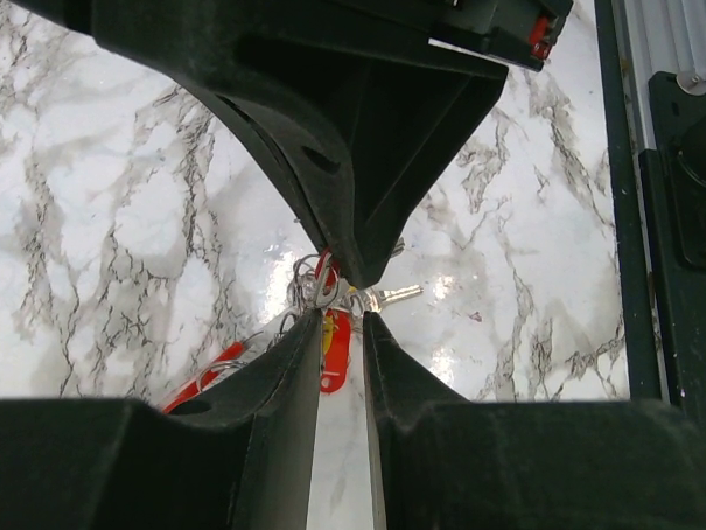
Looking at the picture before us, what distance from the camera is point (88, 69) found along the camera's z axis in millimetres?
346

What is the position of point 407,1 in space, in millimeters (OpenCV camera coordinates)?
(8, -40, 68)

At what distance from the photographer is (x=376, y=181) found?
12.3cm

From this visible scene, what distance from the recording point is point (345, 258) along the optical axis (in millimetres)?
136

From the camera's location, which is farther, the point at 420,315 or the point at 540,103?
the point at 540,103

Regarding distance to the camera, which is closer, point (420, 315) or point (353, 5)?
point (353, 5)

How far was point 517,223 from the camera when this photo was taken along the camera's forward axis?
0.339m

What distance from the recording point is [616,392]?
29.6 centimetres

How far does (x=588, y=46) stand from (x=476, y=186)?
21.5 centimetres

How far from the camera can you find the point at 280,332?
0.936 feet

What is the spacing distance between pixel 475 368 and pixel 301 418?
21.4 centimetres

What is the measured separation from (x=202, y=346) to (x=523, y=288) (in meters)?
0.217

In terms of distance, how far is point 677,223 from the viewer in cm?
34.8

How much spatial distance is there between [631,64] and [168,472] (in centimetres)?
52.3

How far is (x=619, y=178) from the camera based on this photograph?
0.372 meters

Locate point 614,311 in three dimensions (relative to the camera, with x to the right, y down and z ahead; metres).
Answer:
(0.186, 0.033, 0.320)

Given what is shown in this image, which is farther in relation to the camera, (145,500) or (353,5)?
(353,5)
